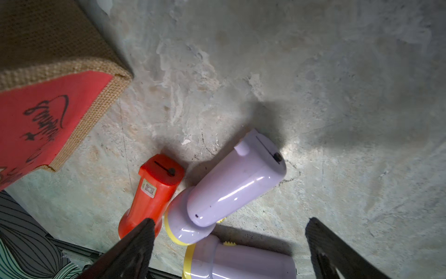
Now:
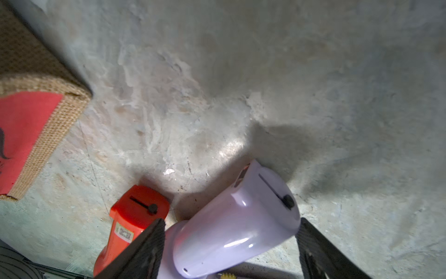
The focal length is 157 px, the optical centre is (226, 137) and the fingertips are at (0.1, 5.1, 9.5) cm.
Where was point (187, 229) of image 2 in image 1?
[198, 186]
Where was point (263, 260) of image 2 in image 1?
[261, 228]
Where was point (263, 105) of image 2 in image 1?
[261, 84]
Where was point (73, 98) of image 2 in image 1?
[120, 78]
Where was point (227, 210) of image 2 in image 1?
[231, 162]
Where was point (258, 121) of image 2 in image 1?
[257, 96]
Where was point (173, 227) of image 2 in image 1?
[185, 191]
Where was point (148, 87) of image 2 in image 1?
[176, 71]
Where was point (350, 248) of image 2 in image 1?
[332, 212]
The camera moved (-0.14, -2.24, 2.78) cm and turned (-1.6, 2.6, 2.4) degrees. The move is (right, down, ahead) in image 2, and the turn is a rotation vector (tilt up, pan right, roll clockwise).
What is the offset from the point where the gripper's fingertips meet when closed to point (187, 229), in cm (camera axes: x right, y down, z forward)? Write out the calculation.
In image 1: (198, 186)
Lens distortion: small
With the camera's turn undone = (198, 186) rotated by (1.6, -2.6, -2.4) degrees = (193, 183)
Parallax in y = 183 − 229 = -46 px
Pixels from centre = 183 − 137 = 46 px
Depth = (focal length × move down − pixels from centre × move ahead) / parallax = (157 × (-2.24) − 46 × 2.78) / (-46) = (-351.68 − 127.88) / (-46) = -479.56 / (-46) = 10.4 cm
Right of the camera ≈ -2.6 cm
Down from the camera ≈ 5.7 cm
Offset = (right, down, depth) − fingertips = (-2.6, 5.7, 10.4) − (0.1, 5.1, 9.5) = (-2.7, 0.6, 0.9) cm
If I closed now, would that point be between the fingertips? maybe
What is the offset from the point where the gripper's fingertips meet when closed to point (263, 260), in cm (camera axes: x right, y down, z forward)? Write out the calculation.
In image 1: (261, 228)
Lens distortion: small
With the camera's turn undone = (261, 228) rotated by (1.6, -2.6, -2.4) degrees = (257, 220)
Parallax in y = 220 − 260 = -40 px
Pixels from centre = 220 − 137 = 83 px
Depth = (focal length × move down − pixels from centre × move ahead) / parallax = (157 × (-2.24) − 83 × 2.78) / (-40) = (-351.68 − 230.74) / (-40) = -582.42 / (-40) = 14.6 cm
Right of the camera ≈ 3.4 cm
Down from the camera ≈ 10.7 cm
Offset = (right, down, depth) − fingertips = (3.4, 10.7, 14.6) − (0.1, 5.1, 9.5) = (3.3, 5.6, 5.1) cm
If I closed now, would that point be between the fingertips? no
